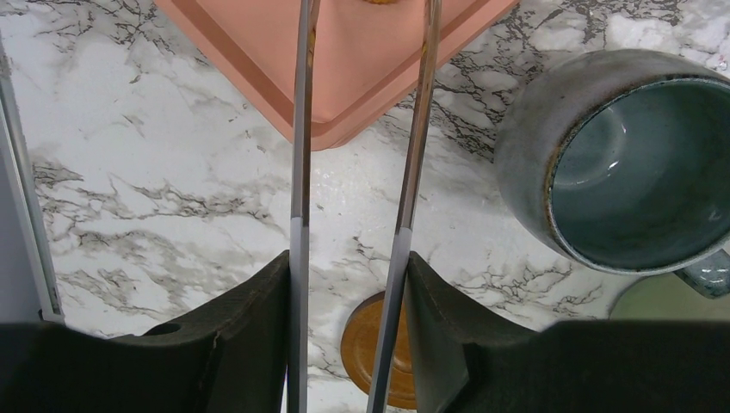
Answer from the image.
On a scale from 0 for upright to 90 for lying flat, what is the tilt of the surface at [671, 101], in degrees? 0°
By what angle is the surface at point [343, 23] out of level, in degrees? 1°
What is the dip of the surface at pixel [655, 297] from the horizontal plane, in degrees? 78°
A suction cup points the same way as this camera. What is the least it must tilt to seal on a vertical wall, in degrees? 68°
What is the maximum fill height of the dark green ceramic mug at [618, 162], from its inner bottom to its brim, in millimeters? 80mm
